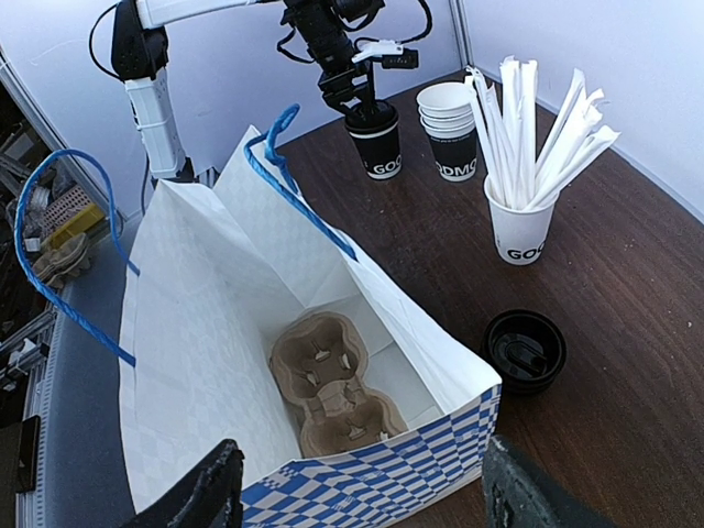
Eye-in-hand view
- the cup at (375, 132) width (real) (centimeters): 7
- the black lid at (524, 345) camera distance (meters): 0.36
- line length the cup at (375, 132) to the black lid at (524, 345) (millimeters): 385
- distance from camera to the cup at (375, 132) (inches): 22
